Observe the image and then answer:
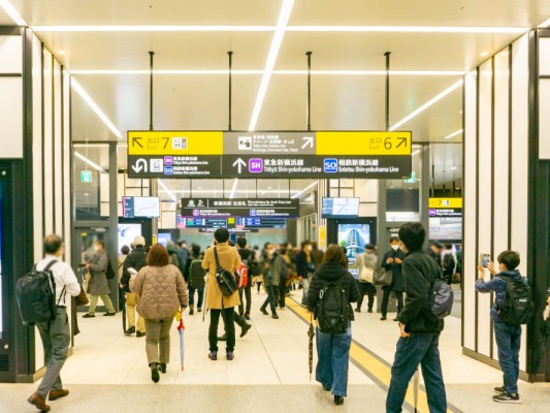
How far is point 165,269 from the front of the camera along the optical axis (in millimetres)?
5483

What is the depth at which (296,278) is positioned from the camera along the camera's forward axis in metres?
10.4

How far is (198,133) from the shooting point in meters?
6.44

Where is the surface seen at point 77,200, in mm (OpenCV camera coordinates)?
(-4990, -144, 13203)

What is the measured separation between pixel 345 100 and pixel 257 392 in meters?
5.03

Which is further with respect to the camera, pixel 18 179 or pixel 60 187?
pixel 60 187

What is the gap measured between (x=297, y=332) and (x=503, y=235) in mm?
3841

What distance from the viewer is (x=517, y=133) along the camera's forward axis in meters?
5.87

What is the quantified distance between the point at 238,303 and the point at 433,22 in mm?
3937

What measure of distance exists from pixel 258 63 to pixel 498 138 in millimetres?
3035

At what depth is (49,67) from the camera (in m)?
6.05

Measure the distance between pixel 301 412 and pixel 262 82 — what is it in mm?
4533

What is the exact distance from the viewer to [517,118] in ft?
19.3

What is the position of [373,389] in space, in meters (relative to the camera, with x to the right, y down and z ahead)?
(0.97, 1.82, 5.25)

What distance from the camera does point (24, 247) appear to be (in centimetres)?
533

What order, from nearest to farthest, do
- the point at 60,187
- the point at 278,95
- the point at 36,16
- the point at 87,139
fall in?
1. the point at 36,16
2. the point at 60,187
3. the point at 278,95
4. the point at 87,139

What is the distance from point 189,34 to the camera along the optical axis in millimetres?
5680

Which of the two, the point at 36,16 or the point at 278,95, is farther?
the point at 278,95

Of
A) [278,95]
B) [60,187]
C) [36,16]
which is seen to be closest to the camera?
[36,16]

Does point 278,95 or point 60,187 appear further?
point 278,95

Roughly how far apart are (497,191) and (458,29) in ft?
6.26

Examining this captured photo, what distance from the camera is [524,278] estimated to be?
512cm

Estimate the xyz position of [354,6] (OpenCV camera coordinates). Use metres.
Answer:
(0.76, -1.92, 5.06)
